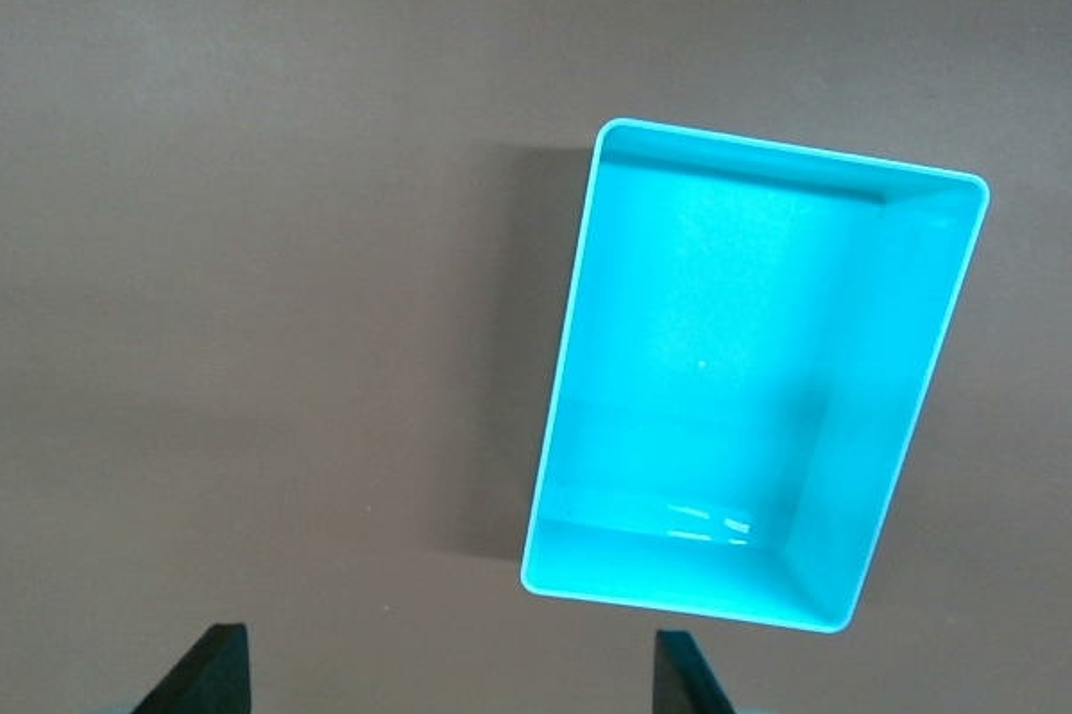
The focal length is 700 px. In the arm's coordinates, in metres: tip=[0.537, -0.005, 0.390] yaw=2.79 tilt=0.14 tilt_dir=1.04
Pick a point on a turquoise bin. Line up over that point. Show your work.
Turquoise bin: at (759, 308)
Spot straight below the gripper: (496, 344)
Error right in the picture ≈ 0.204 m
Error up in the picture ≈ 0.027 m
Picture right, in the arm's axes = (cos(yaw), sin(yaw)) = (cos(2.79), sin(2.79)) = (-0.939, 0.344)
Picture up, in the arm's axes = (-sin(yaw), cos(yaw)) = (-0.344, -0.939)
Move = error right · picture right + error up · picture up = 0.204 · (-0.939, 0.344) + 0.027 · (-0.344, -0.939) = (-0.201, 0.045) m
Goal = tip + move = (0.537, -0.005) + (-0.201, 0.045) = (0.336, 0.040) m
Distance to move = √((-0.201)² + 0.045²) = 0.206 m
Lined up before moving (within 0.02 m)? 0.206 ≥ 0.02, so no
